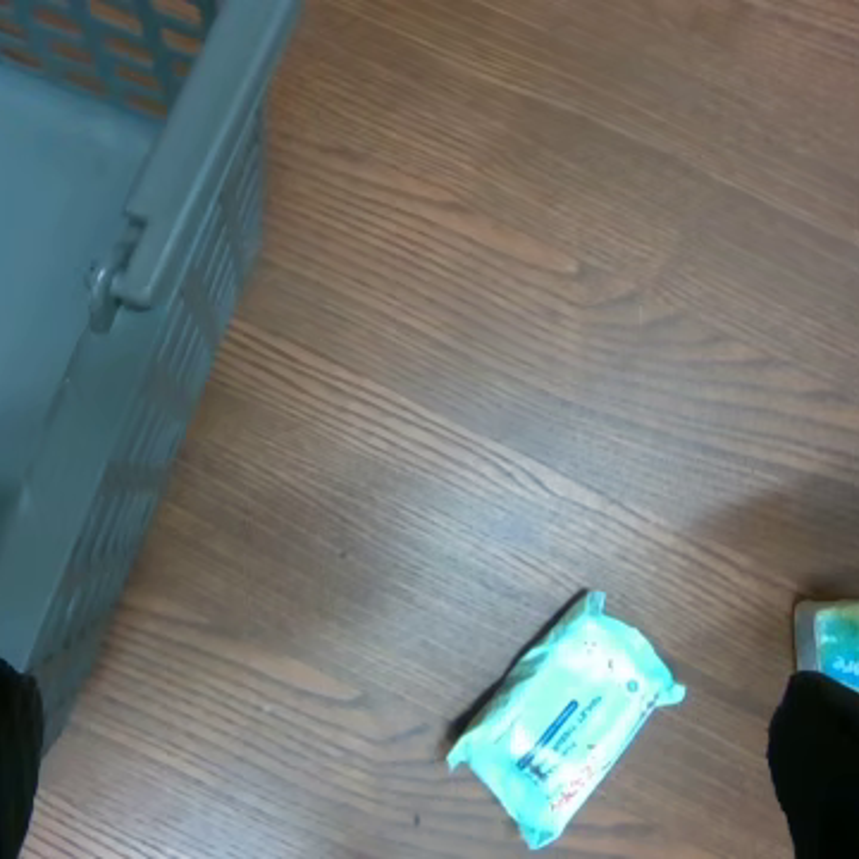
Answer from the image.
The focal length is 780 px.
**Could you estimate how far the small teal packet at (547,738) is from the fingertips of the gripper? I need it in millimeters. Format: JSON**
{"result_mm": 358}

